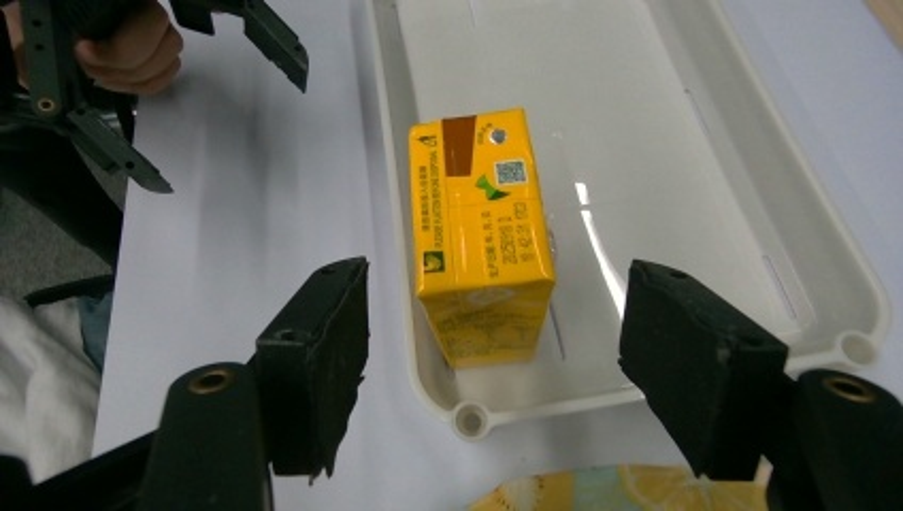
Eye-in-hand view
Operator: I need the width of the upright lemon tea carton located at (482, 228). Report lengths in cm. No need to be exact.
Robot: Approximately 4cm.
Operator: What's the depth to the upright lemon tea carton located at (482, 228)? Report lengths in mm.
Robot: Approximately 140mm.
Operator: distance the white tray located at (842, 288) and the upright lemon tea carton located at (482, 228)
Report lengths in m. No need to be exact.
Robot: Approximately 0.19m.
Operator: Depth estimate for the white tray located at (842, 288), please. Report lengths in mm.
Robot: Approximately 211mm.
